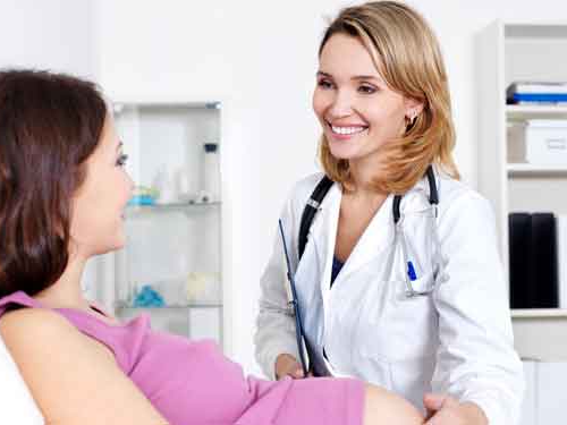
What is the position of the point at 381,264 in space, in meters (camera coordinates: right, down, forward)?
(0.19, 0.10, 1.68)

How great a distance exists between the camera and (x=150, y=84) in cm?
378

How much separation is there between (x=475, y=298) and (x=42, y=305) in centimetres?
71

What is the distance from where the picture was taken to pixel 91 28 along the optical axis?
362cm

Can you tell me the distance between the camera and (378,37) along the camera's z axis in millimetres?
1633

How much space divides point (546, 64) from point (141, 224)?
74.3 inches

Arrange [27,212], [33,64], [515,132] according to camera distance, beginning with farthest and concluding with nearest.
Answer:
[515,132], [33,64], [27,212]

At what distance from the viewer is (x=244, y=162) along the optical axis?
3764 mm

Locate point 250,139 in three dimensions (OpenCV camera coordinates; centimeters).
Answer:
(-14, -31, 376)

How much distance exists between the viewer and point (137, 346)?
120 cm

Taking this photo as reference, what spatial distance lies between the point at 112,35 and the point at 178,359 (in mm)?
2796

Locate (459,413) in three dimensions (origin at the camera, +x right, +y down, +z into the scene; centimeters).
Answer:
(25, 29, 128)

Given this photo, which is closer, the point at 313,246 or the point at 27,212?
the point at 27,212

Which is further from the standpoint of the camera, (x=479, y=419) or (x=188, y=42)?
(x=188, y=42)

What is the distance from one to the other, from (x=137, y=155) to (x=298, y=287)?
85.5 inches

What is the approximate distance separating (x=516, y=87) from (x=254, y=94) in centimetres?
108

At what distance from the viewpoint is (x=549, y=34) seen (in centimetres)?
377

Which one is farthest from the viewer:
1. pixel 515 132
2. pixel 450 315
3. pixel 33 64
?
pixel 515 132

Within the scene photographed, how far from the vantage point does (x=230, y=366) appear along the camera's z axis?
1241 millimetres

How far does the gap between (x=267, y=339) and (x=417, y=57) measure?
0.65m

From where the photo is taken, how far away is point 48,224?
1165 mm

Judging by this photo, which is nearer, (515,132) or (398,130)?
(398,130)

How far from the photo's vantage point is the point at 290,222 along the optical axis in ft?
6.20
